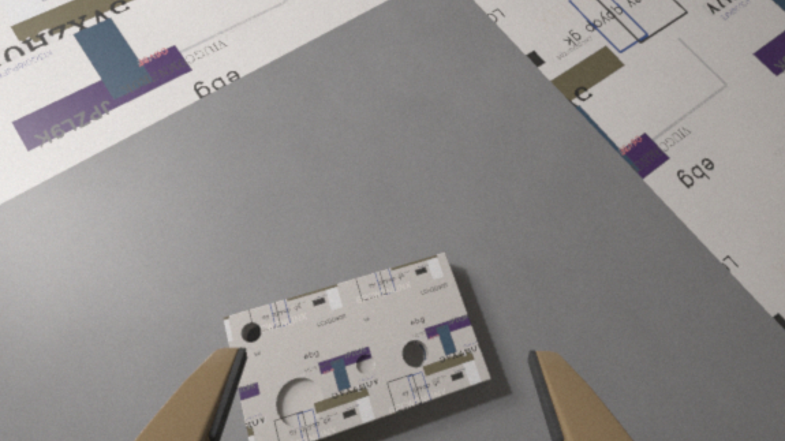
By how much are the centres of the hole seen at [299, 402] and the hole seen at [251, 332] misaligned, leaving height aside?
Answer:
0.047 m
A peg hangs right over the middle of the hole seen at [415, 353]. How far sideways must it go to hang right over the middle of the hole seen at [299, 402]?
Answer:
0.068 m
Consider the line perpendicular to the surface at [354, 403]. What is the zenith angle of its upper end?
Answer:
0°
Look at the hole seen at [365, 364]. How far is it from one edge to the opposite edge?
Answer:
0.011 m
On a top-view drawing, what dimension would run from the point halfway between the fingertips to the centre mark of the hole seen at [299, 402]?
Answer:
0.038 m
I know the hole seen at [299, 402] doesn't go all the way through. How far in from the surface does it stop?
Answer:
0.004 m
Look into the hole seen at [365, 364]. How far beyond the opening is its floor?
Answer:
0.004 m
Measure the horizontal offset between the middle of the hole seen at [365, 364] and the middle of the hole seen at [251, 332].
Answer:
0.067 m
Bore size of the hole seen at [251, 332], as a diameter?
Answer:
0.011 m
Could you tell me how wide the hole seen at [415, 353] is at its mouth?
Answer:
0.015 m
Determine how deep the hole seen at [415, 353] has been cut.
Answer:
0.018 m
